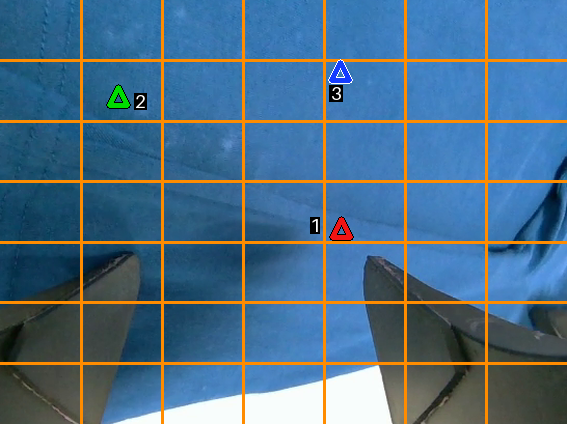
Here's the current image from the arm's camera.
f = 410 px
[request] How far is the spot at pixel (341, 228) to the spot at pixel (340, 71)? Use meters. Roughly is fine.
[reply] 0.08 m
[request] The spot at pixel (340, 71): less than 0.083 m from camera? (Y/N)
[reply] N
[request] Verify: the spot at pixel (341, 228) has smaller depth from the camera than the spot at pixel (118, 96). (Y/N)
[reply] N
